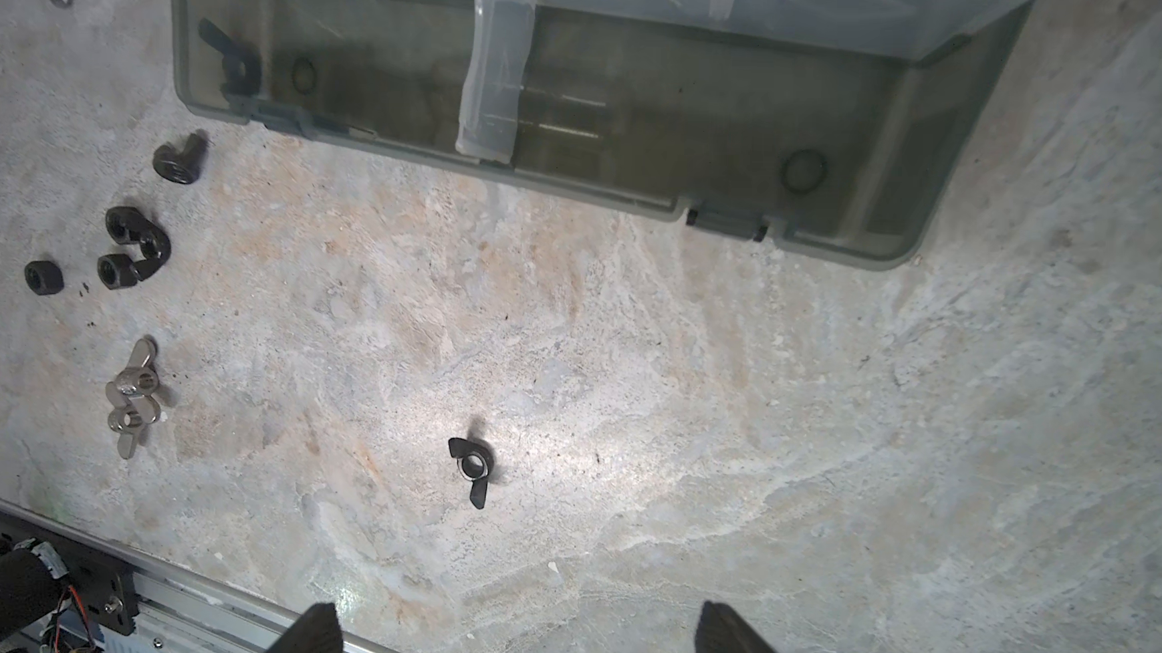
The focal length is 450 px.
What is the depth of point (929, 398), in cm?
18.3
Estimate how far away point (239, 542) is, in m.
0.345
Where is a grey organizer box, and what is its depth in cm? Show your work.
Pixel: (759, 89)
Edges: (186, 105), (983, 105)
Span in the image = 983 − 186 = 797 px
Actual span ≈ 29.2 cm
Distance from the camera = focal length × actual span / span in the image = 450 × 29.2 / 797 = 16.5 cm
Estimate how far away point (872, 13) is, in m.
0.137
